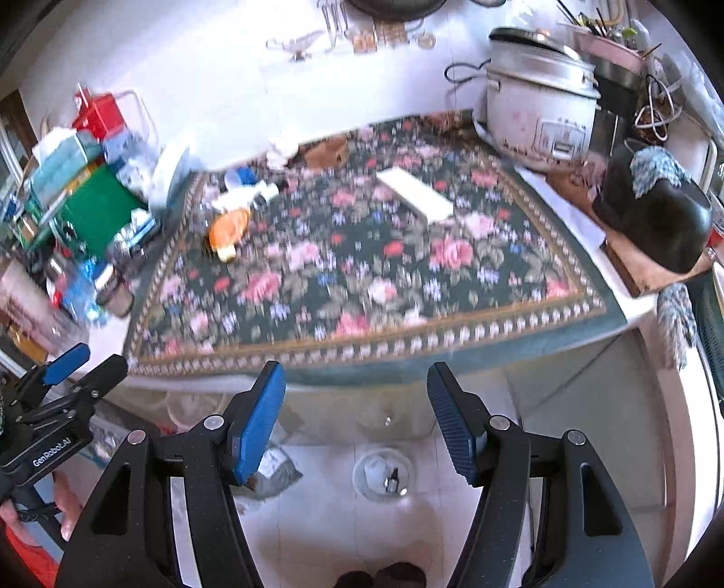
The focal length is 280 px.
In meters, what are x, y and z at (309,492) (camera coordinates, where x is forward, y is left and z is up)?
(0.817, 0.161, -0.697)

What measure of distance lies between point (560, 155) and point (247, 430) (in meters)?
0.586

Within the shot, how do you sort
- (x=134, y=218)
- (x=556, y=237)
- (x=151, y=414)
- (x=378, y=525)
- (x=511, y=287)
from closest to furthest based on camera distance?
(x=511, y=287), (x=556, y=237), (x=134, y=218), (x=378, y=525), (x=151, y=414)

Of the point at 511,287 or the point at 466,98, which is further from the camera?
the point at 466,98

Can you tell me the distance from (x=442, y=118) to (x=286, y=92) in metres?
0.357

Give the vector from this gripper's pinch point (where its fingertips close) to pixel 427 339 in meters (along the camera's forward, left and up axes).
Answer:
(0.144, -0.073, -0.004)

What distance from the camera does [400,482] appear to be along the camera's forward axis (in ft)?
2.483

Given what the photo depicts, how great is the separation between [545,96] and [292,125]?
1.796ft

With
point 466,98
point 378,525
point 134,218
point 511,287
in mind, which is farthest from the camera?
point 378,525

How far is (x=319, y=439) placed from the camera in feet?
2.565

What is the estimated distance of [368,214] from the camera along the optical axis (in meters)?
0.417

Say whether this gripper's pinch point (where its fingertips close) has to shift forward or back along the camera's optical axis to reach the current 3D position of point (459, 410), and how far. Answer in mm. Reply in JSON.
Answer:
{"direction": "back", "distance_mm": 50}

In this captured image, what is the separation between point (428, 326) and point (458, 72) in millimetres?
594

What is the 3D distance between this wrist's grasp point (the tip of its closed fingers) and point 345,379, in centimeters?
14.8

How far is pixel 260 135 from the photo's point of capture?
1.878 feet

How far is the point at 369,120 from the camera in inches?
22.10

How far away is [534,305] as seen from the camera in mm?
269

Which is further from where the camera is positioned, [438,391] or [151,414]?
[151,414]

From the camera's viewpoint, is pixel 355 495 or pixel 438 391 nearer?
pixel 438 391

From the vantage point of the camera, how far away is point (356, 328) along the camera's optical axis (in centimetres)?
29.9

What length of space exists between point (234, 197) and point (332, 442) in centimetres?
77.3

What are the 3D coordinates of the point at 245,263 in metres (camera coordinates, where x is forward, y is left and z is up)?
(0.405, 0.167, 0.054)

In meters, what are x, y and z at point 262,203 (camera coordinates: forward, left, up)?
(0.493, 0.176, 0.183)

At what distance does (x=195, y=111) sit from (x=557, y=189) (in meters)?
0.812

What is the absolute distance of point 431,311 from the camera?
0.292 m

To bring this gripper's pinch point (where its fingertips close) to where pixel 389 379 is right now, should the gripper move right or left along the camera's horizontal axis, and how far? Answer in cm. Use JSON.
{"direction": "right", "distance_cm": 3.3}

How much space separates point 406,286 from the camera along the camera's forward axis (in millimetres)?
320
